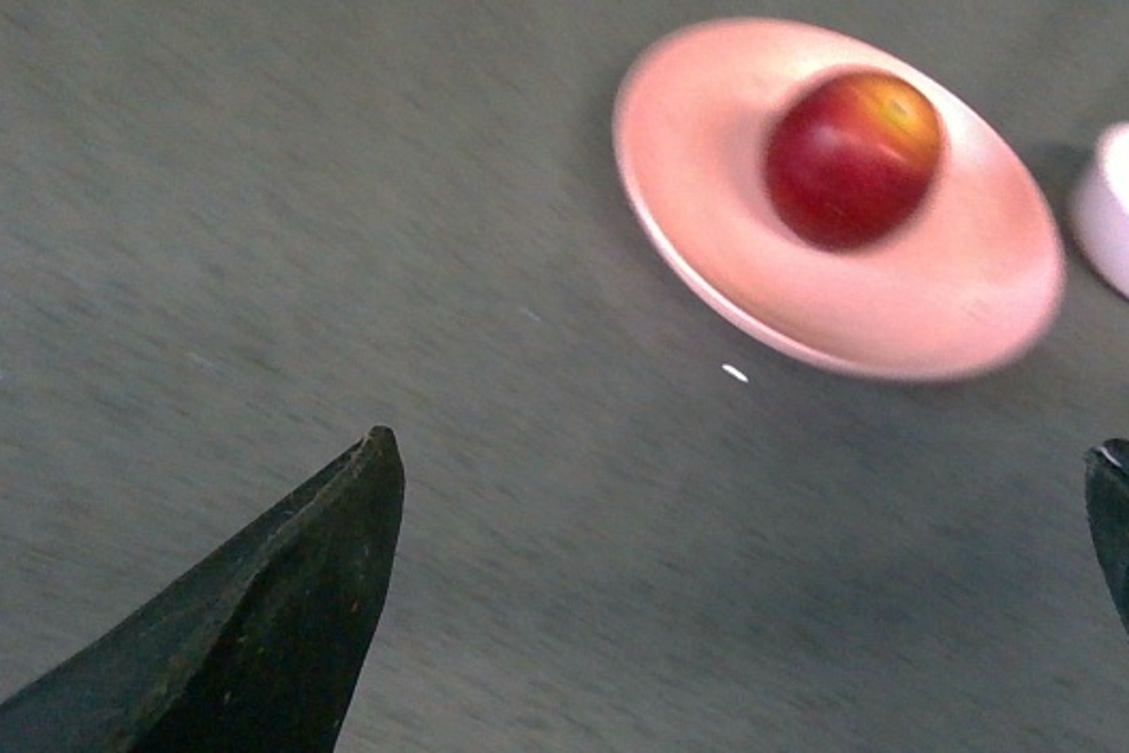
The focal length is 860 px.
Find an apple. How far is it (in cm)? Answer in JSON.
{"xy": [854, 150], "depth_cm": 35.6}
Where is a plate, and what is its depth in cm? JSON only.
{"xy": [952, 296], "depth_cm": 40.4}
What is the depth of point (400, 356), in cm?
31.3
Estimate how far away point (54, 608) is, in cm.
23.6
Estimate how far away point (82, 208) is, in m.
0.32
